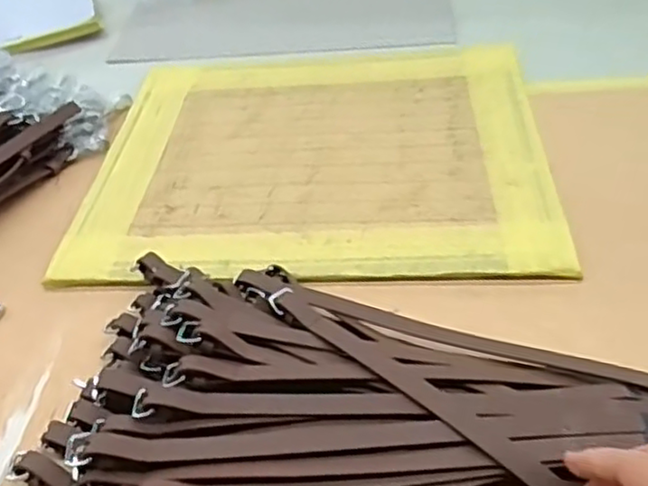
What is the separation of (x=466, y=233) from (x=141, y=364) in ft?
0.99

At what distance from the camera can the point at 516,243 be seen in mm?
596

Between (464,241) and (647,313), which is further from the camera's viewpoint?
(464,241)

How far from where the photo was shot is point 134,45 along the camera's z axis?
0.98 metres

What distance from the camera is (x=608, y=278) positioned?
1.887ft

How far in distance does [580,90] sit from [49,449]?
2.118 feet

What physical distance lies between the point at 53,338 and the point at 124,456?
0.591 ft

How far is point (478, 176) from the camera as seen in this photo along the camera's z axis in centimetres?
67.0

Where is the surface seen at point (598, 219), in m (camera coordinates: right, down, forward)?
(0.248, -0.021, 0.626)

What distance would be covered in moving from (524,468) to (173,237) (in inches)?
14.93

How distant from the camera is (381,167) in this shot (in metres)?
0.70

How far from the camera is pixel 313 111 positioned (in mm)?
795

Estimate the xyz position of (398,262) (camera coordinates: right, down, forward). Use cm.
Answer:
(6.5, 1.7, 59.9)

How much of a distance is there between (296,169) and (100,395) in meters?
0.31

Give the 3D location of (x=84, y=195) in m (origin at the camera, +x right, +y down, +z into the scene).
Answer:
(-0.248, -0.049, 0.702)

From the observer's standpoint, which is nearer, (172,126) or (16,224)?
(16,224)

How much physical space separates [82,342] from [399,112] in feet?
1.39

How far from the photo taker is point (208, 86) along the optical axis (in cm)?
84.5

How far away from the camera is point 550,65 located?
84.3 cm

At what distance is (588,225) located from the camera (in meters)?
0.62

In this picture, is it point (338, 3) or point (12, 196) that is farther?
point (338, 3)

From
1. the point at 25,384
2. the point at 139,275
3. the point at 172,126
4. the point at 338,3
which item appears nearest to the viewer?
the point at 25,384

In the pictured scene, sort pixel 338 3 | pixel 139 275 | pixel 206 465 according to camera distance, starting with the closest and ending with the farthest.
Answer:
pixel 206 465 → pixel 139 275 → pixel 338 3
